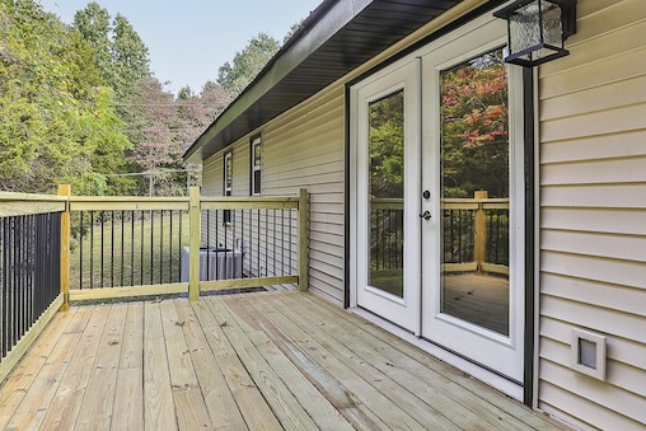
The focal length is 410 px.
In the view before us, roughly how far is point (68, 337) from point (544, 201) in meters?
3.17

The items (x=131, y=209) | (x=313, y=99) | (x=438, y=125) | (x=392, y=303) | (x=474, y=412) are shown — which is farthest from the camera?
(x=313, y=99)

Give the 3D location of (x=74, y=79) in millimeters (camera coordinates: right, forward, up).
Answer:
(-8788, 13744, 4804)

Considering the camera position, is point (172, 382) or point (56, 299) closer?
point (172, 382)

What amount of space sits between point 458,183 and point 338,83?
6.18 ft

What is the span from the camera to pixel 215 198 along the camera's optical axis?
162 inches

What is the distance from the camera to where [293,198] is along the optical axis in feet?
14.9

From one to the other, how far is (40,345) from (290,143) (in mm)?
3483

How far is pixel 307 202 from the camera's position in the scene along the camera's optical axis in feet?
15.1

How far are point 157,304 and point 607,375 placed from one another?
11.3ft

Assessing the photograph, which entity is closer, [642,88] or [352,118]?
[642,88]

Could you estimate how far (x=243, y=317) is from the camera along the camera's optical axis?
3535 millimetres

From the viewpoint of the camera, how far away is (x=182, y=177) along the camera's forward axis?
2059 cm

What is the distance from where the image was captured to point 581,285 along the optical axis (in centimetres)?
186

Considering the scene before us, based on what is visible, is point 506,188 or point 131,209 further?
point 131,209

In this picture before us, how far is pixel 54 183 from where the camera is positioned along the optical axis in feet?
27.8

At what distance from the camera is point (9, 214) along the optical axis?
2.05 metres

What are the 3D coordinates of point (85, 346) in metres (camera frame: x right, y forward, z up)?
(-1.62, 2.76, -0.89)

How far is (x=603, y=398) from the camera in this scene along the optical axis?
178cm

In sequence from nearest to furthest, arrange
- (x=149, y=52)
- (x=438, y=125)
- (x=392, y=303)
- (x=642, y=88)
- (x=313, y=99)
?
1. (x=642, y=88)
2. (x=438, y=125)
3. (x=392, y=303)
4. (x=313, y=99)
5. (x=149, y=52)

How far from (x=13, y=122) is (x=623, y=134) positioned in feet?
28.3

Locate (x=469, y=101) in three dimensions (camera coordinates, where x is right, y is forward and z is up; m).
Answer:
(0.85, 2.47, 0.67)

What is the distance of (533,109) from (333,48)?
5.02 ft
